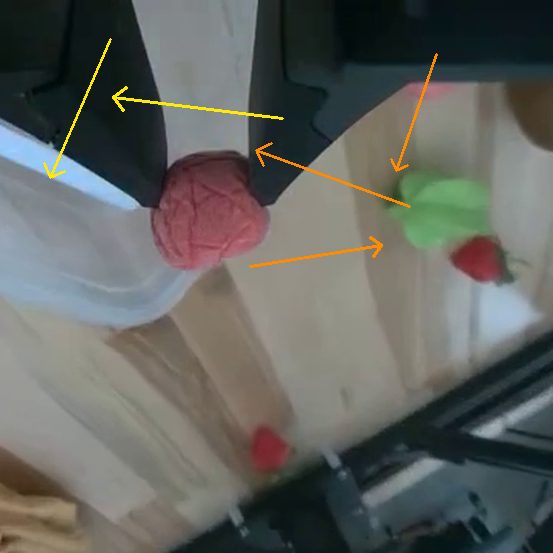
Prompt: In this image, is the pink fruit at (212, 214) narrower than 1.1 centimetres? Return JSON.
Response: {"answer": false}

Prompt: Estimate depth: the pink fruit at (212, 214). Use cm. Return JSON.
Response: {"answer_cm": 9.7}

